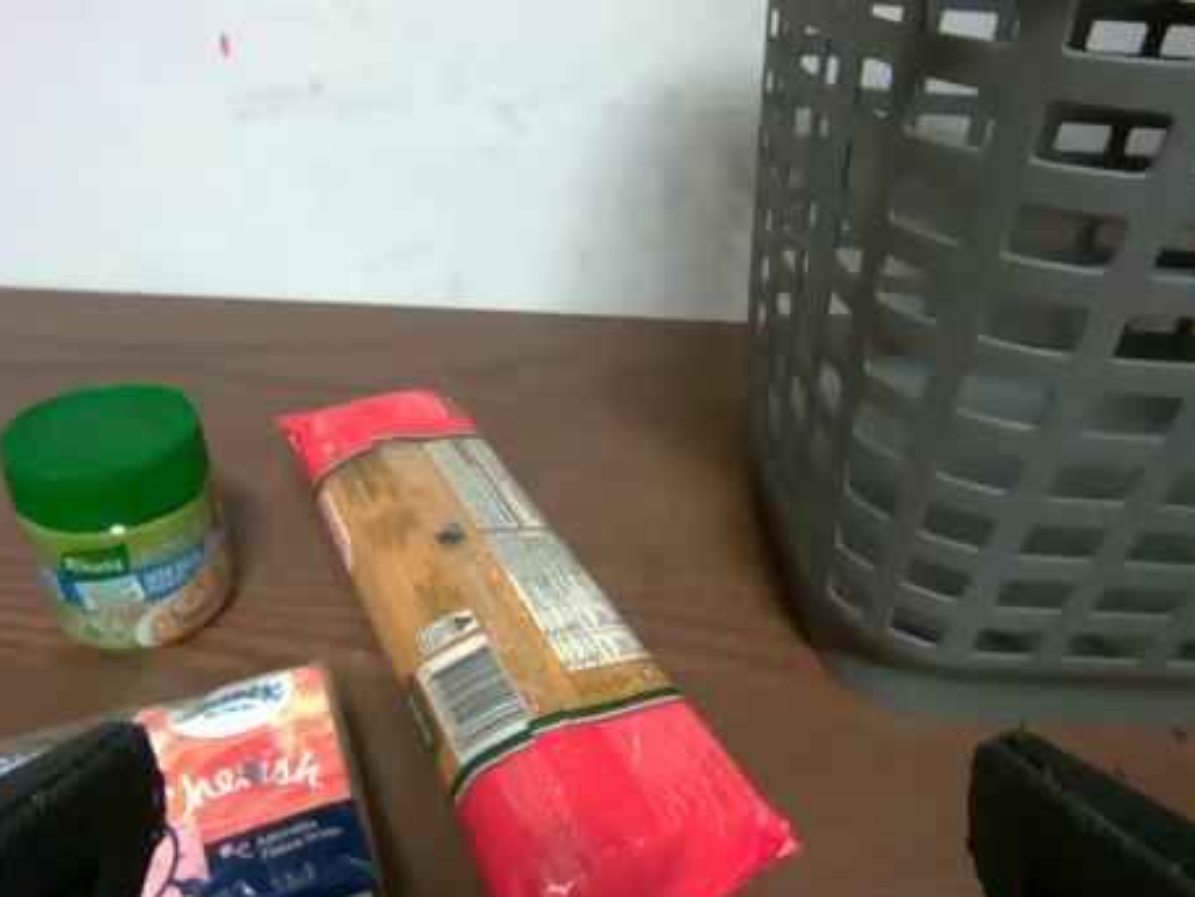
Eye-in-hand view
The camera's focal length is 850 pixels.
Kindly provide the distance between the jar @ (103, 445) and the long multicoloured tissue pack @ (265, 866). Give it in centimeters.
16.2 cm
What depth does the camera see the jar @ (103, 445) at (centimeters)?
29.0 cm
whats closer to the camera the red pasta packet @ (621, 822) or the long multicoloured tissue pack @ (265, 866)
The long multicoloured tissue pack
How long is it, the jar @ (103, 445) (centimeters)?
10.0 cm
